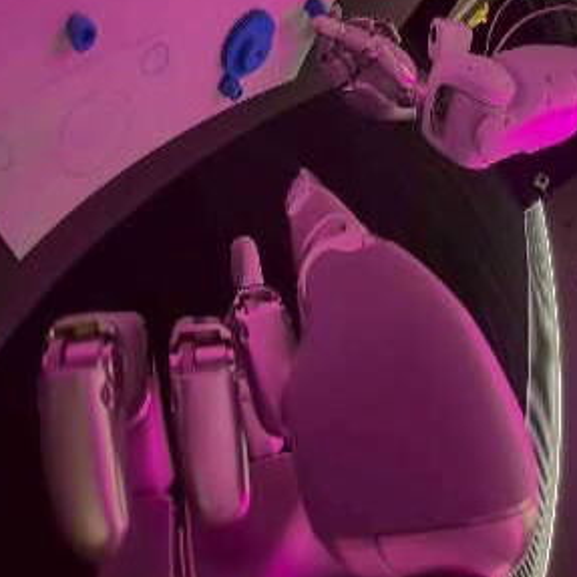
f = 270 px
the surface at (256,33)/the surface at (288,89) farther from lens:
the surface at (288,89)
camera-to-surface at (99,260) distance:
270 mm
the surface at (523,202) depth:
2028 mm
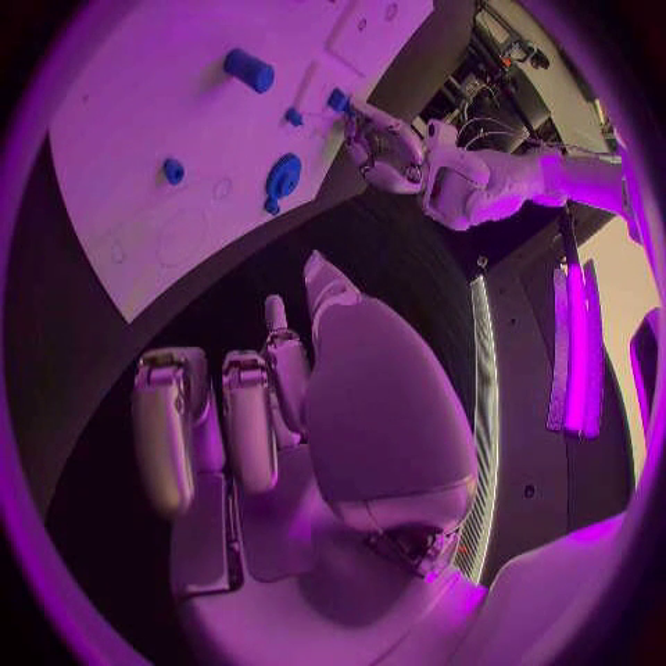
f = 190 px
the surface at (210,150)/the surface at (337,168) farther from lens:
the surface at (337,168)
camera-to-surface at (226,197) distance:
177 mm
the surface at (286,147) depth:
194 mm
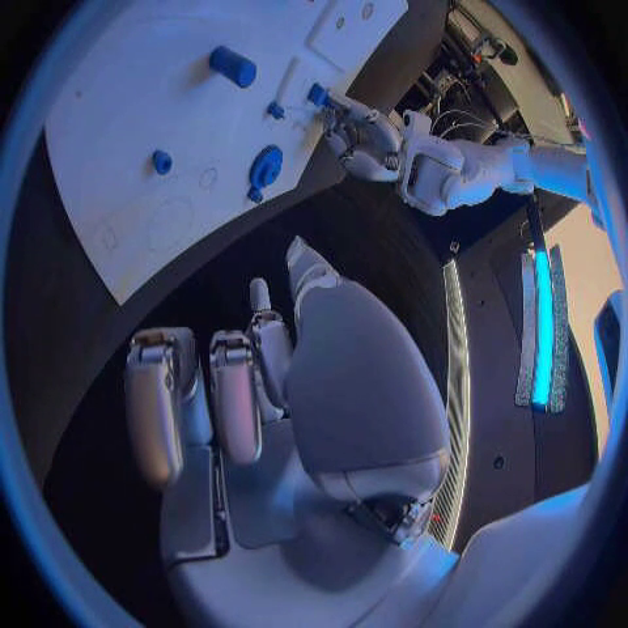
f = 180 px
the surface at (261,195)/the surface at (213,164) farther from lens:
the surface at (261,195)
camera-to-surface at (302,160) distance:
313 mm
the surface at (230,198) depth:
225 mm
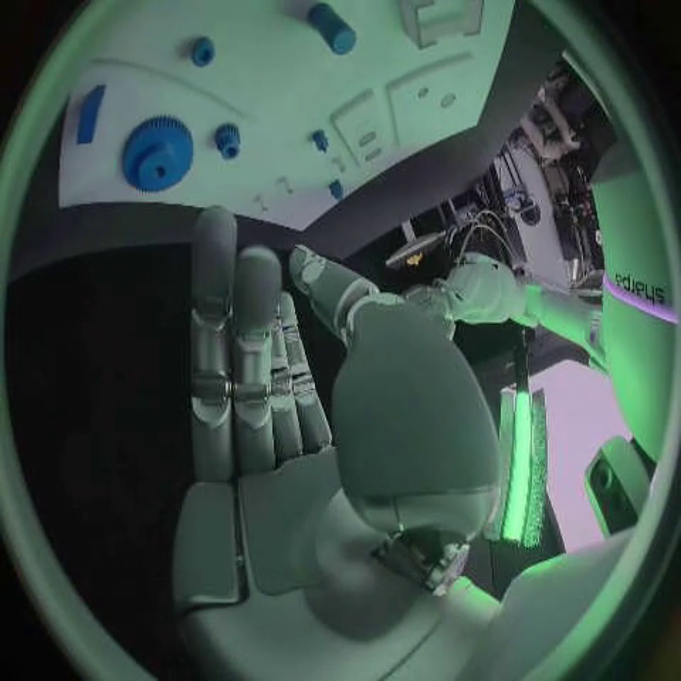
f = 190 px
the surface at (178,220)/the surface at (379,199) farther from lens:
the surface at (379,199)
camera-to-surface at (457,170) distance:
359 mm
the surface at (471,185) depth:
474 mm
